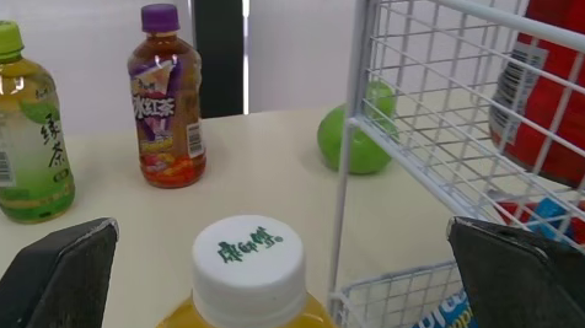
Q1. If both were identical tools, which would look larger to this wrist camera, the ribbed white cap @ <247, 257> or the smaller purple-capped bottle @ <165, 101>?
A1. The ribbed white cap.

Q2. To get the smaller purple-capped bottle @ <165, 101> sharp after focusing on the ribbed white cap @ <247, 257>, would the focus have to move closer in?
A2. No.

Q3. If the ribbed white cap @ <247, 257> were shoved sideways into the green-tea bottle @ <21, 125>, which side of the ribbed white cap @ <247, 257> would take the hit, right or left, as the camera sees it?
A3. Left.

Q4. Which is nearer to bumping into the bottom border of the picture: the ribbed white cap @ <247, 257> or the smaller purple-capped bottle @ <165, 101>?
A4. The ribbed white cap.

Q5. For someone opposite the camera, to bring the green-tea bottle @ <21, 125> closer to the smaller purple-capped bottle @ <165, 101>, should I say move it to your right or left?
A5. Left.

Q6. If a horizontal line swept down the image from its top edge, which would it touch first, the ribbed white cap @ <247, 257> or the green-tea bottle @ <21, 125>?
A6. The green-tea bottle.

